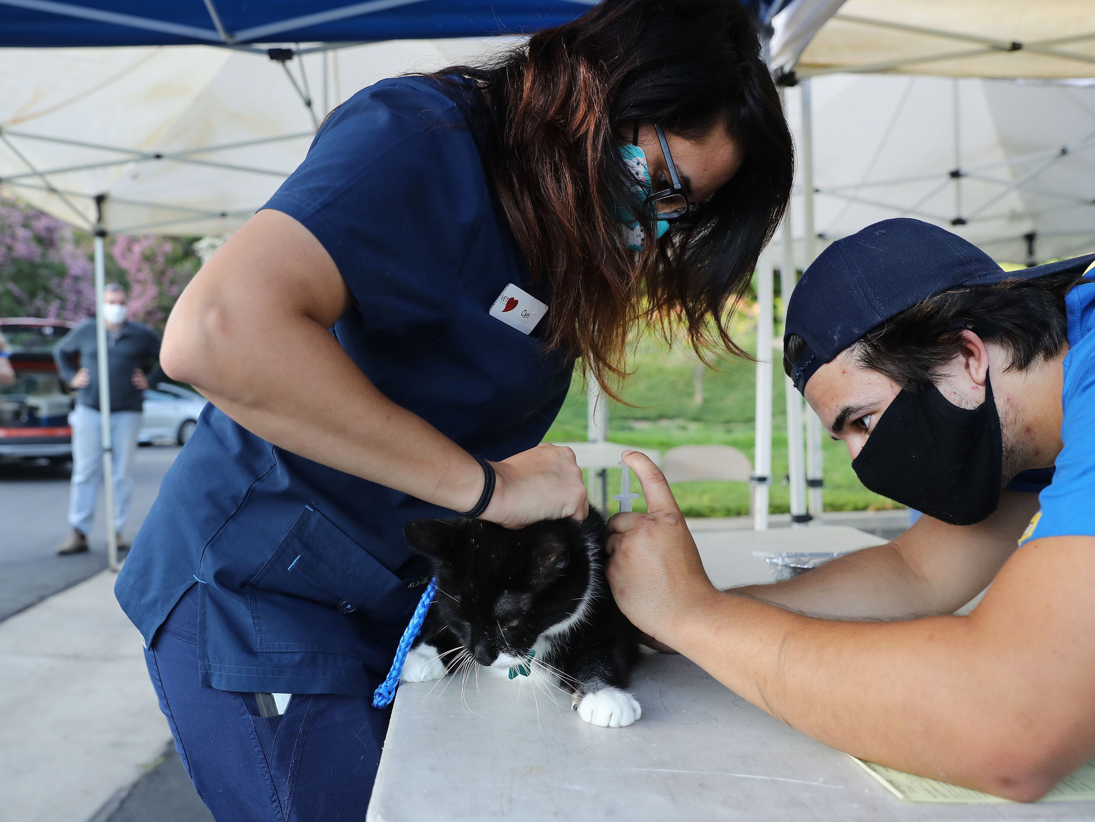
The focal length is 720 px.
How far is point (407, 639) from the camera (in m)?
1.154
